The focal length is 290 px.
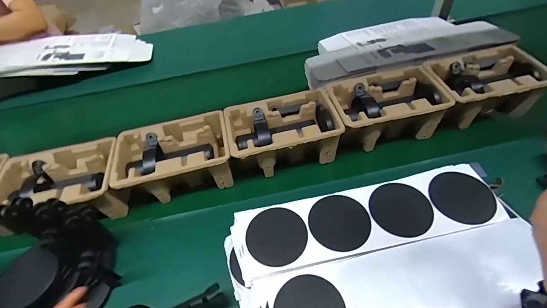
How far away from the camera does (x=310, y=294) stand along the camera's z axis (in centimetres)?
40.3

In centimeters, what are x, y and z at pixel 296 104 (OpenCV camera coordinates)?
(5.0, -11.0, 64.7)

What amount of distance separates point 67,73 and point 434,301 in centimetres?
112.0

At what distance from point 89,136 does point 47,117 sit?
0.449ft

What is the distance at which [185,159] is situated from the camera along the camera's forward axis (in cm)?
55.8

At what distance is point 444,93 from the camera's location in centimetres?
58.7

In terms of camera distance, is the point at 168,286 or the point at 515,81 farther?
the point at 515,81

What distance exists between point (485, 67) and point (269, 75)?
0.623m

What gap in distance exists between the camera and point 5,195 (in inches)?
22.06

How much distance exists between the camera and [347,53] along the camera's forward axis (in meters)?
0.748

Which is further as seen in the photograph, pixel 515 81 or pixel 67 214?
pixel 515 81

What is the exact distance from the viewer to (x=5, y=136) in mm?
1016

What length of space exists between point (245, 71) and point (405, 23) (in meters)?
0.522

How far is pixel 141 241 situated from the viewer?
55.9cm

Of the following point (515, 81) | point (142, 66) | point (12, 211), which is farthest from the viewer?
point (142, 66)

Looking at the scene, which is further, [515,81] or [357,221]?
[515,81]

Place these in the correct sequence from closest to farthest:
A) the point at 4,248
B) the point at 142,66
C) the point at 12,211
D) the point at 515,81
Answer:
1. the point at 12,211
2. the point at 515,81
3. the point at 4,248
4. the point at 142,66

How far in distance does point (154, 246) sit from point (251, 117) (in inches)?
12.65

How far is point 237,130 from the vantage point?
0.649 meters

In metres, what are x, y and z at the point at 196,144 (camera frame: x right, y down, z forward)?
(-0.163, -0.020, 0.617)

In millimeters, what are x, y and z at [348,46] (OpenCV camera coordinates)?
(200, -287, 778)

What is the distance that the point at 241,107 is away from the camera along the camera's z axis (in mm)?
636

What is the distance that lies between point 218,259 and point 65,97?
0.846 m
